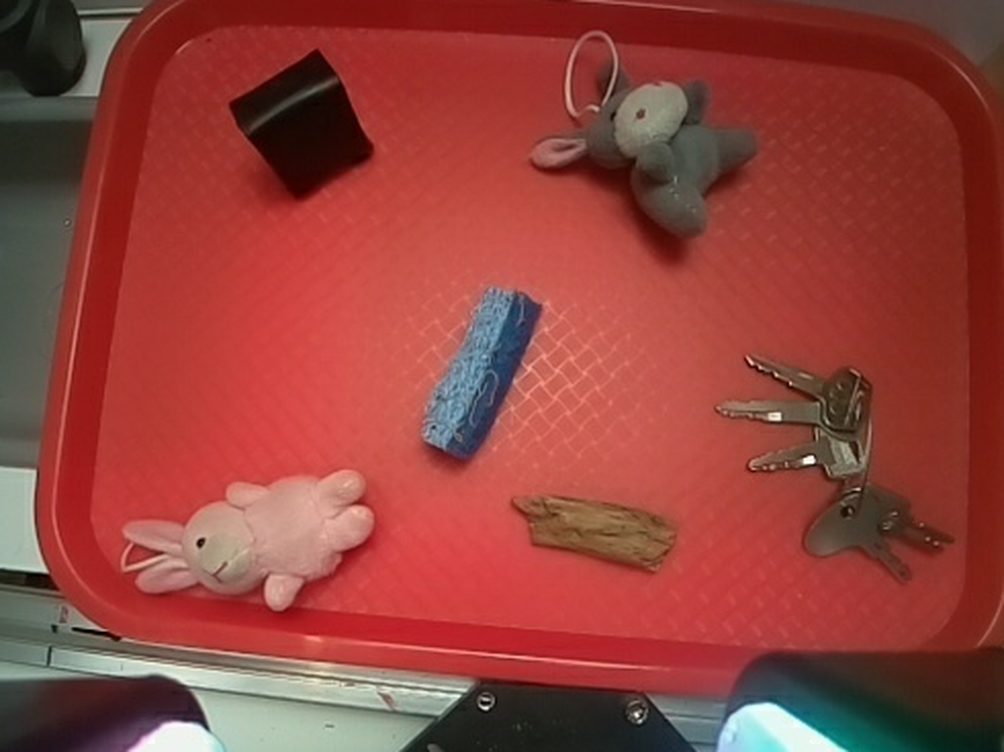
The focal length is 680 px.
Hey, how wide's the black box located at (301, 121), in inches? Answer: 1.6in
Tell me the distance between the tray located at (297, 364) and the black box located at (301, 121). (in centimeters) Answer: 9.7cm
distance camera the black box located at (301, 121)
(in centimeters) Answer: 26.1cm
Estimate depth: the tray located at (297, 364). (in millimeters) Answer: 292mm
